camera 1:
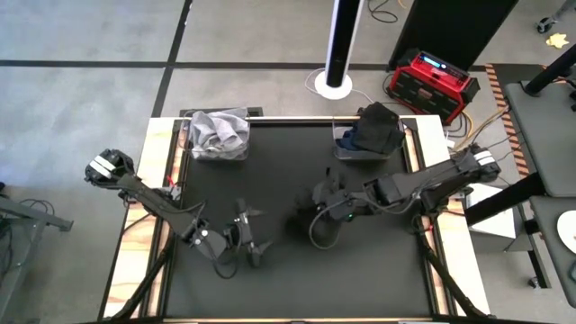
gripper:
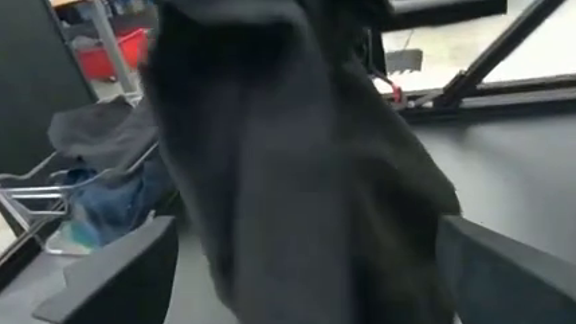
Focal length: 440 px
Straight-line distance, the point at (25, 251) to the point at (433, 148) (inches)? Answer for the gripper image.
20.4 inches.
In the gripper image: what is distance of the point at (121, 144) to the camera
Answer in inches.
21.9 inches.
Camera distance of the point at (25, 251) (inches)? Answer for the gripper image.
20.7 inches.
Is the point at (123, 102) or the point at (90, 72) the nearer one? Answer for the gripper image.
The point at (123, 102).
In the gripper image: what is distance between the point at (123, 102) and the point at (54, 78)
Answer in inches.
49.1 inches.
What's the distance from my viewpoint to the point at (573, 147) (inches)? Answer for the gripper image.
18.9 inches.
